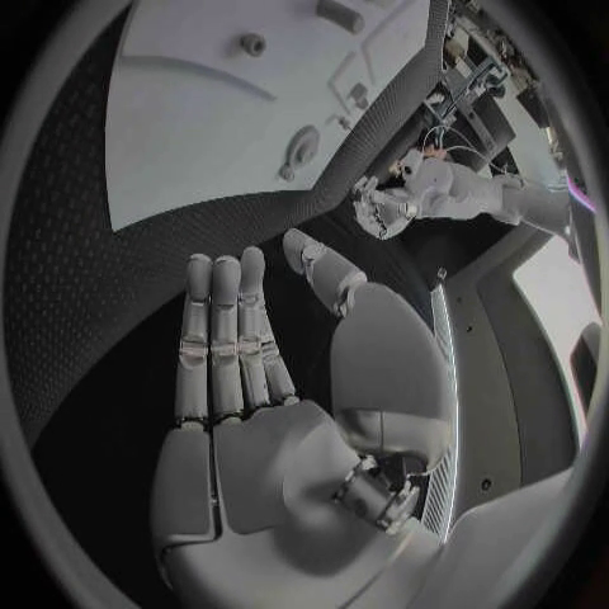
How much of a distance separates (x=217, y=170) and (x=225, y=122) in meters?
0.046

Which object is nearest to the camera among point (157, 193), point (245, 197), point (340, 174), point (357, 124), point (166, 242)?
point (157, 193)

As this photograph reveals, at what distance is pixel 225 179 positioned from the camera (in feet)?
0.543

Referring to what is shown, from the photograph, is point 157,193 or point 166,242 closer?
point 157,193

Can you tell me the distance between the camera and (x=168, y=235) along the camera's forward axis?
15.5cm

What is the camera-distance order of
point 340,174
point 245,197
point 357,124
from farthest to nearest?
point 340,174 → point 357,124 → point 245,197

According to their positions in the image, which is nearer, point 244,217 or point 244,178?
point 244,178

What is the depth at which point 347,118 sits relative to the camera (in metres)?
0.231

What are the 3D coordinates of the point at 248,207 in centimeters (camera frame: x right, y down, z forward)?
(-8.4, -12.4, 25.1)

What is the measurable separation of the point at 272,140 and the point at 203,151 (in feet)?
0.295

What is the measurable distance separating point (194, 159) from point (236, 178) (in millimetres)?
68

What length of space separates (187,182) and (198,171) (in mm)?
14

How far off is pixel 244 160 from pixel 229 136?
41mm

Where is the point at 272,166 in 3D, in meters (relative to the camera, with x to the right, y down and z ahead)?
(-0.040, -0.157, 0.212)

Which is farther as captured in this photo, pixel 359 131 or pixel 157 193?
pixel 359 131

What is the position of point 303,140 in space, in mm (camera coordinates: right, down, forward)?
(6, -183, 196)

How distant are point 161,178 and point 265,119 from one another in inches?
4.49

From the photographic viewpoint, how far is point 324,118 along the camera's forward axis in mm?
196

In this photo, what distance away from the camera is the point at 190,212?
16.2cm

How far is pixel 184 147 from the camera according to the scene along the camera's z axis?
0.099 meters

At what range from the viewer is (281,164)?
22.0cm

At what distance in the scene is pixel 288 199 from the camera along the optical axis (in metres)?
0.344

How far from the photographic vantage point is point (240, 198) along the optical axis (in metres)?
0.217
